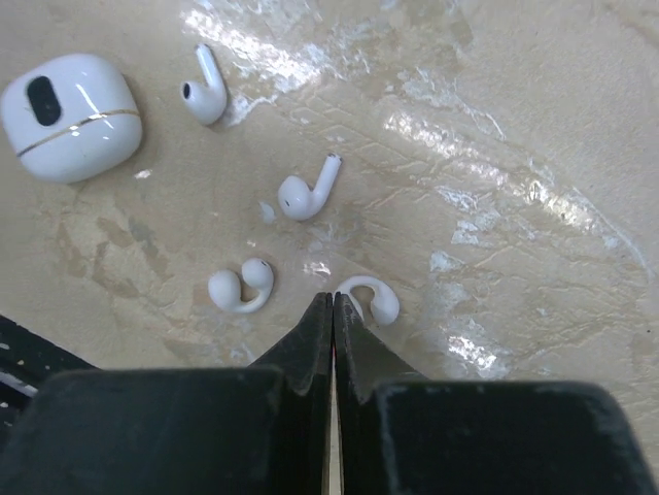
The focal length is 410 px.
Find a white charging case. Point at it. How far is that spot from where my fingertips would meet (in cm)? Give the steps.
Where the fingertips would meet: at (333, 302), depth ~ 14.9 cm
White charging case: at (69, 113), depth ~ 15.5 cm
Ahead = object depth - fingertip depth = 15.5 - 14.9 = 0.6 cm
Right of the fingertips ~ -10.2 cm
Down from the fingertips ~ -7.2 cm
Distance = sqrt(ahead**2 + right**2 + down**2) = sqrt(0.6**2 + (-10.2)**2 + (-7.2)**2) = 12.5 cm
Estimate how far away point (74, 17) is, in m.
0.173
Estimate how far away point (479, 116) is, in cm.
15.9
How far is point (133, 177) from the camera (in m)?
0.180
